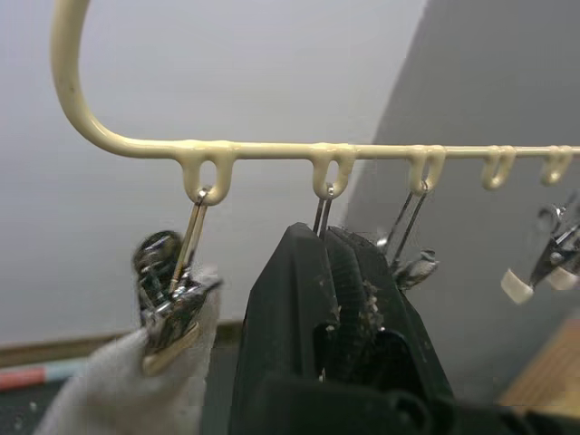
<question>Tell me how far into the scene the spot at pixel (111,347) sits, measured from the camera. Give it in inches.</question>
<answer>That's 5.0 in.</answer>
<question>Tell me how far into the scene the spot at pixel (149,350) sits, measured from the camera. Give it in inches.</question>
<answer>That's 4.7 in.</answer>
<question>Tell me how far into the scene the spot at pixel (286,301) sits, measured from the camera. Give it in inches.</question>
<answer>That's 2.7 in.</answer>
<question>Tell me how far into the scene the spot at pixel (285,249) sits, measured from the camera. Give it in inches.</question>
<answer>That's 3.2 in.</answer>
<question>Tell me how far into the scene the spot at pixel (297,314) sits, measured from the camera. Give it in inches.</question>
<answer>That's 2.6 in.</answer>
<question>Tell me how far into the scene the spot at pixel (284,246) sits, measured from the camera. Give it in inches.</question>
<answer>That's 3.2 in.</answer>
